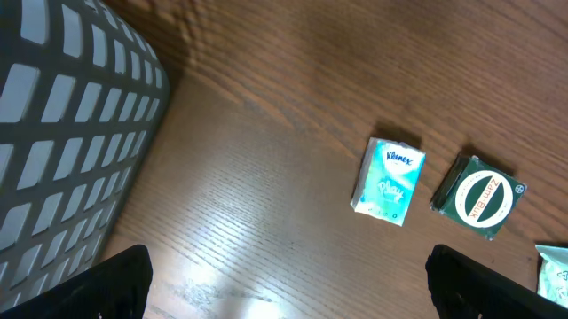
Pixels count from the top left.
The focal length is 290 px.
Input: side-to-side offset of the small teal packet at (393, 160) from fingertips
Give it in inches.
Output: Right: 4.0 inches
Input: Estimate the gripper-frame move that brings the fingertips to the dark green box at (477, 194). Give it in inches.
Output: Right: 7.3 inches, then down: 3.1 inches, then forward: 6.4 inches
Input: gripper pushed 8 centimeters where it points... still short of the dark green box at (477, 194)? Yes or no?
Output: Yes
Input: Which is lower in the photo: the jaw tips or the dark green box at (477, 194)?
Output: The jaw tips
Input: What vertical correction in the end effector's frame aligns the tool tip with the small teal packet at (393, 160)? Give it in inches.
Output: Down: 1.9 inches
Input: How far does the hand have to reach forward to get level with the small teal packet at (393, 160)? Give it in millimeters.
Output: 175 millimeters
